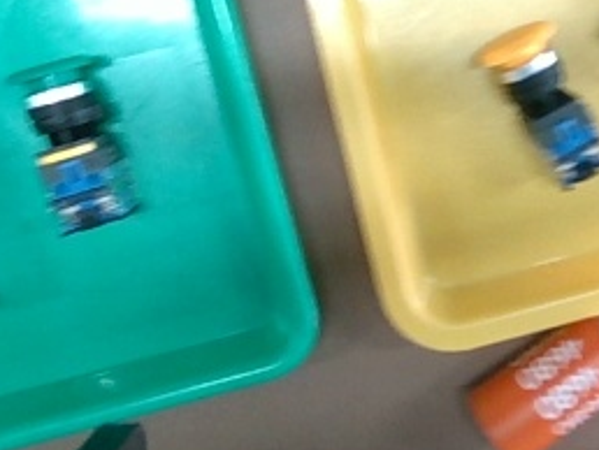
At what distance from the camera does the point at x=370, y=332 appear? About 48.0 cm
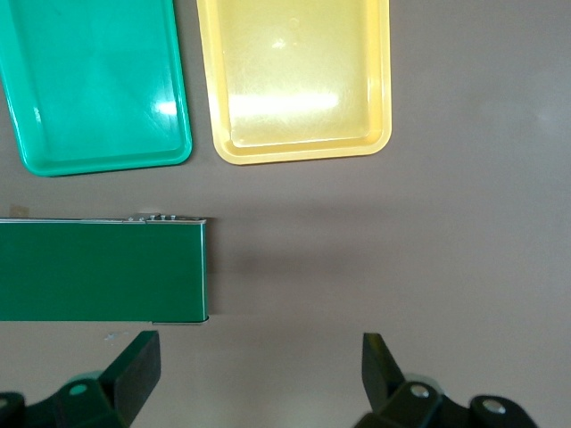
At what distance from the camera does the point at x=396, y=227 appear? About 56.9 cm
